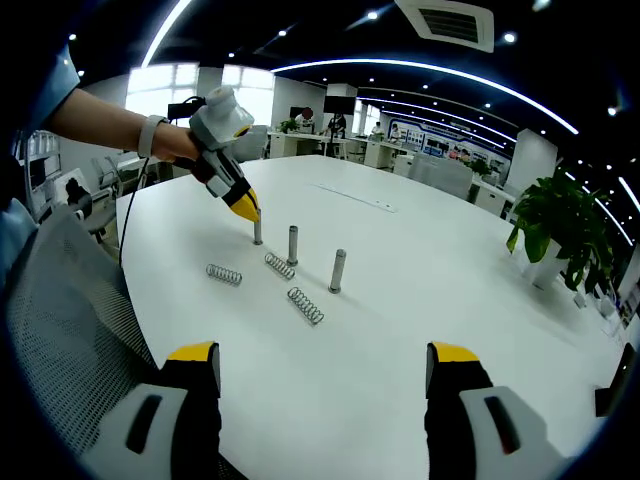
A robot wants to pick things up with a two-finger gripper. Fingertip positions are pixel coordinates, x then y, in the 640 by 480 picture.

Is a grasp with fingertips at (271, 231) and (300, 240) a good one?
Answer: No

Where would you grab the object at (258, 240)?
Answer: [[242, 234], [273, 236]]

